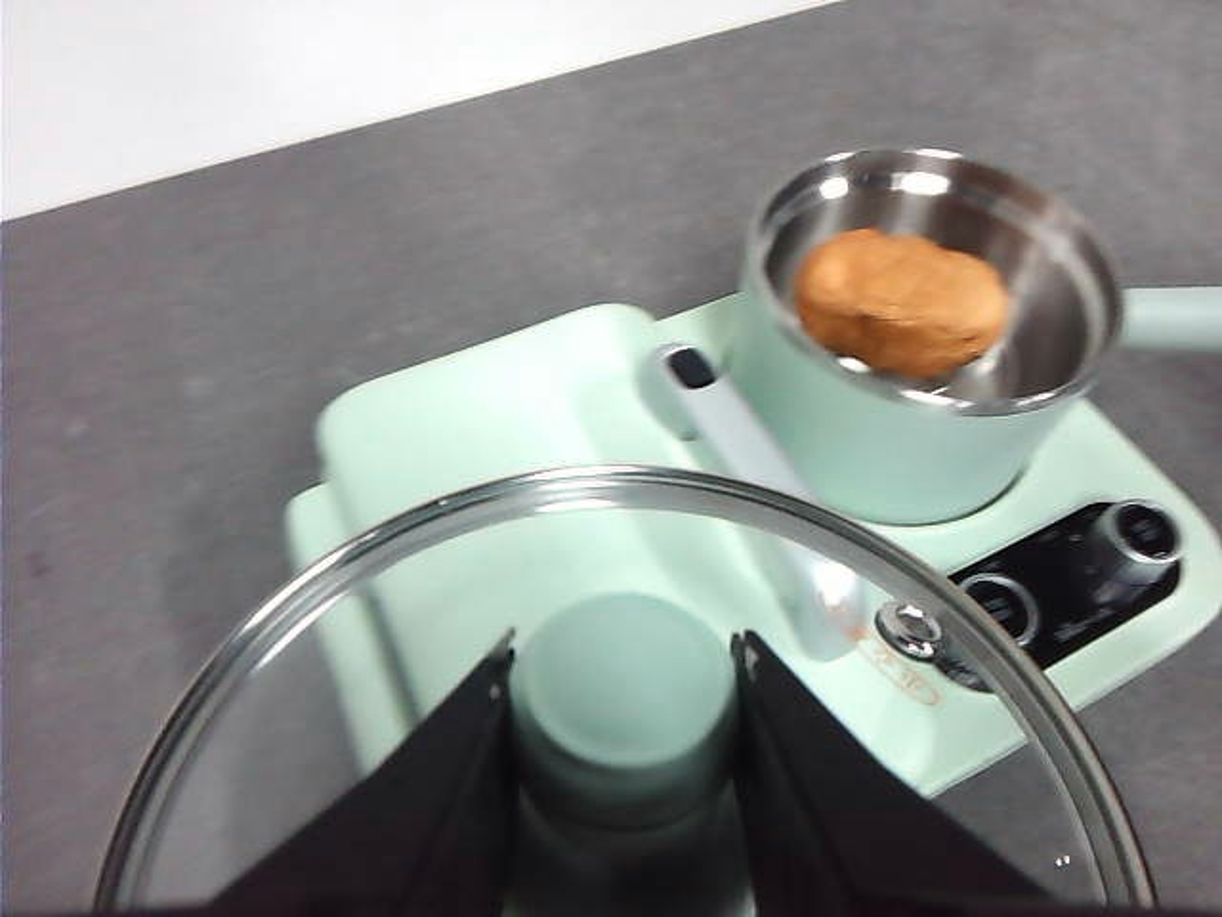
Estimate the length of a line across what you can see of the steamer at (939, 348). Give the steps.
True size ≈ 15.0 cm
Endpoints: (763, 207), (1045, 433)
Size in the image = √((1045 − 763)² + (433 − 207)²) = 361 px
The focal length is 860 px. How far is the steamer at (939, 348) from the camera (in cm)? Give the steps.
Distance from the camera = focal length × true size ÷ size in the image = 860 × 15.0 ÷ 361 = 35.7 cm
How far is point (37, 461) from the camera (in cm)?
46.2
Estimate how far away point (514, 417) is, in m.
0.380
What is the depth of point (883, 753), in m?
0.298
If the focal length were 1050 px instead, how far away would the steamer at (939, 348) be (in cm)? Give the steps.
Distance from the camera = focal length × true size ÷ size in the image = 1050 × 15.0 ÷ 361 = 43.6 cm
